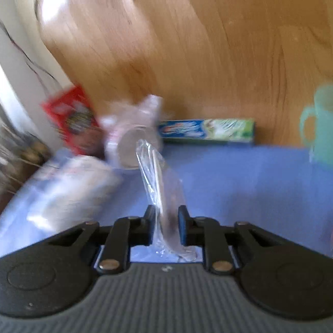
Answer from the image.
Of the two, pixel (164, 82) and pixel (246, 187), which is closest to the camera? pixel (246, 187)
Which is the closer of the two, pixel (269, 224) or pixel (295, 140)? pixel (269, 224)
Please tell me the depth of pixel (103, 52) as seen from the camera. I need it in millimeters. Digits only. 392
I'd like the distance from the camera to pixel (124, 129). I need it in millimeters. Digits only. 328
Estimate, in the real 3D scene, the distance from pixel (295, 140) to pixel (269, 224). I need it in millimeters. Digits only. 179
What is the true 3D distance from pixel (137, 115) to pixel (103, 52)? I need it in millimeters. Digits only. 214
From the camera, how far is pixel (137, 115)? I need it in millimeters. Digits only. 348
